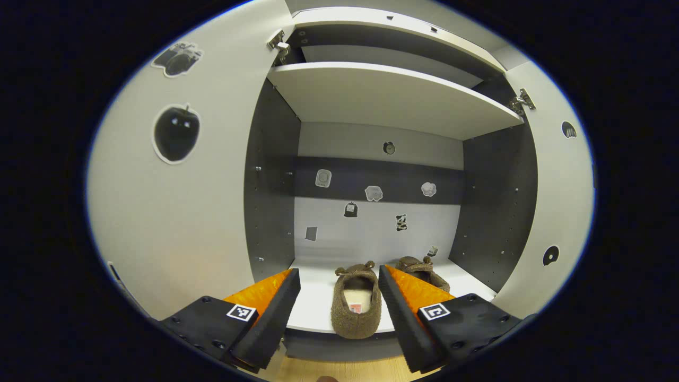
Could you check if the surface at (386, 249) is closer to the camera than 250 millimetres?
nope

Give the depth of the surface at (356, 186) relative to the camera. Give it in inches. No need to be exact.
The distance between the lens and the surface at (356, 186) is 17 inches.

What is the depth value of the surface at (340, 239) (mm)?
The surface at (340, 239) lies at roughly 456 millimetres from the camera.

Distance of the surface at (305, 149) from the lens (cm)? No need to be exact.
The surface at (305, 149) appears at a camera distance of 44 centimetres.

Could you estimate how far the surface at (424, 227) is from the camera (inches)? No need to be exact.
The surface at (424, 227) appears at a camera distance of 18 inches.

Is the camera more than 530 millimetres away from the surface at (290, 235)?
nope

